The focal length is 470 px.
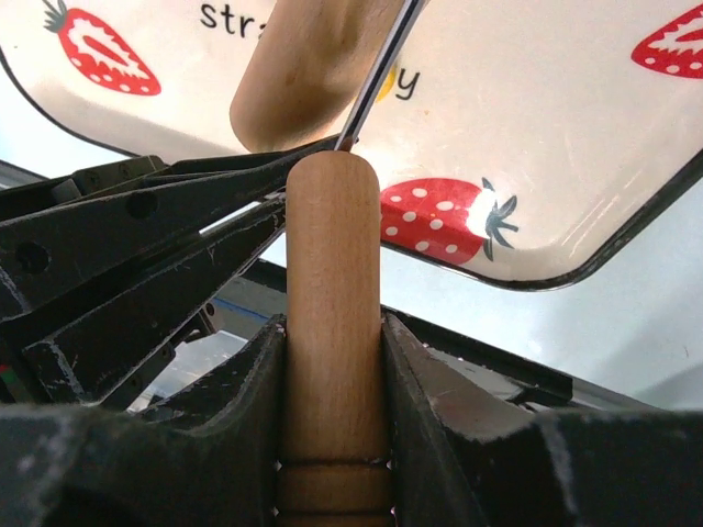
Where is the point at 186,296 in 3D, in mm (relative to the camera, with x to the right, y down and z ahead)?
(-50, 10, 141)

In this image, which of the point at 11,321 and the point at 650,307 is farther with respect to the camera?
the point at 650,307

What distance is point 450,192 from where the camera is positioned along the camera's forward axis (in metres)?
0.27

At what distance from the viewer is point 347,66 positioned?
0.494 ft

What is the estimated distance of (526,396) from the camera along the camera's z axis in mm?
419

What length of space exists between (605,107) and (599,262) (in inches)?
3.69

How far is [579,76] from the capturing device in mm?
196

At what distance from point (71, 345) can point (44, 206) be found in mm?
65

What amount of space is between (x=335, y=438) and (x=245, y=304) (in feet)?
1.16

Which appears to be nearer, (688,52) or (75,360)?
(75,360)

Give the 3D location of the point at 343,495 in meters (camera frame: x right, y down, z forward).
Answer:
(-0.002, 0.050, 0.101)

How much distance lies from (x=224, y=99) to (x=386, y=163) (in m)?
0.10

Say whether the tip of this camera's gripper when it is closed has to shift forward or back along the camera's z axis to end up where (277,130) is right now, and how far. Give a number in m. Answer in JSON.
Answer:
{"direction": "forward", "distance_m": 0.021}

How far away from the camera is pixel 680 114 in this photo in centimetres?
19.8

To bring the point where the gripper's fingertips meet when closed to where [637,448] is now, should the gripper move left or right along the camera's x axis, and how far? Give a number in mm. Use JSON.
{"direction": "right", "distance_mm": 25}

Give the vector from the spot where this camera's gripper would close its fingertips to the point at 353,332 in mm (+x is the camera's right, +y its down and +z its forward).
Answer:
(6, -1, -34)

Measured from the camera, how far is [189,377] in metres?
0.67

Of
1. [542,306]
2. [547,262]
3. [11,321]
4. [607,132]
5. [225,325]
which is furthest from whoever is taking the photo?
[225,325]

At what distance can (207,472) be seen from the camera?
0.05m

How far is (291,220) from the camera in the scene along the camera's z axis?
0.13m

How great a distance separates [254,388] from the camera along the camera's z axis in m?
0.09

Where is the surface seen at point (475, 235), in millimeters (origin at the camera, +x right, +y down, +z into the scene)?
(74, -17, 287)

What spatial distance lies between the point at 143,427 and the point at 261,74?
0.14 metres

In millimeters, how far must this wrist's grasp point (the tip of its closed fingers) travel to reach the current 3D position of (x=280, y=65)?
83

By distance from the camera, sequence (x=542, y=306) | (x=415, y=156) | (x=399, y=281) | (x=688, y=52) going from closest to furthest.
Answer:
(x=688, y=52) < (x=415, y=156) < (x=542, y=306) < (x=399, y=281)

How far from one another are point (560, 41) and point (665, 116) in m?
0.06

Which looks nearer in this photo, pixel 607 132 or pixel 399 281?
pixel 607 132
